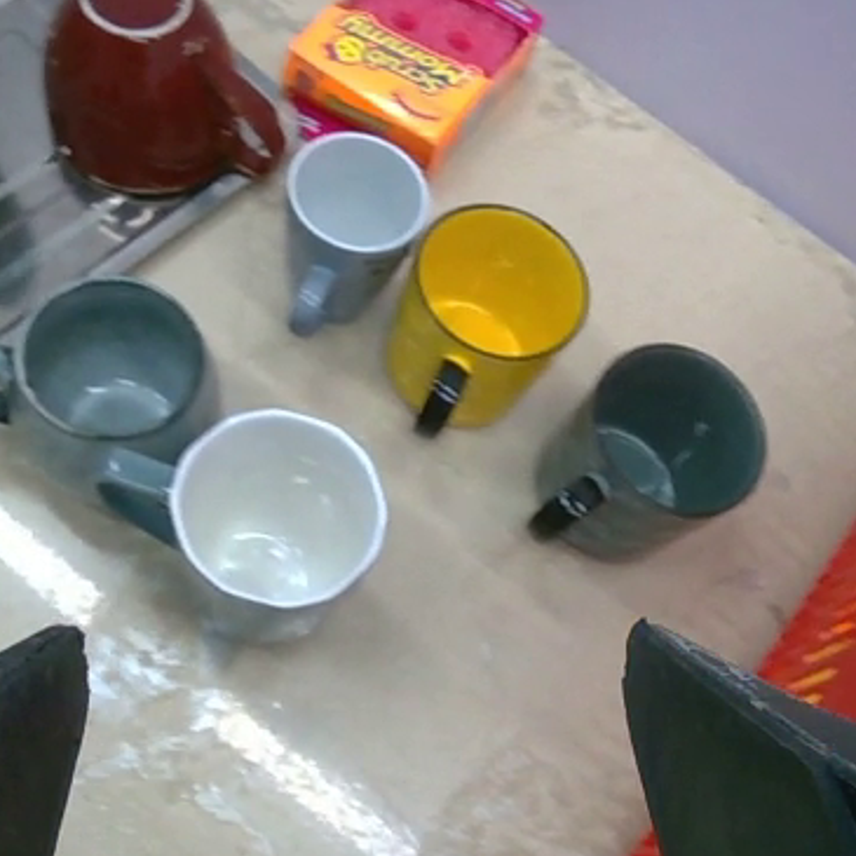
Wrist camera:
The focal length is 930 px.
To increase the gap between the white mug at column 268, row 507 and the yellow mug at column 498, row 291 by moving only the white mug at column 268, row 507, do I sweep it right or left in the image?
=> left
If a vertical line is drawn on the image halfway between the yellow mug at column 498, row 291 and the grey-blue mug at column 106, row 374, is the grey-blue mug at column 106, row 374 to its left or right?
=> left
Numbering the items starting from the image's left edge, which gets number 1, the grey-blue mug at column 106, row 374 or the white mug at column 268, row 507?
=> the grey-blue mug
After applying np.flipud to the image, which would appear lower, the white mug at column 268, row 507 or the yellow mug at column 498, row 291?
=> the yellow mug
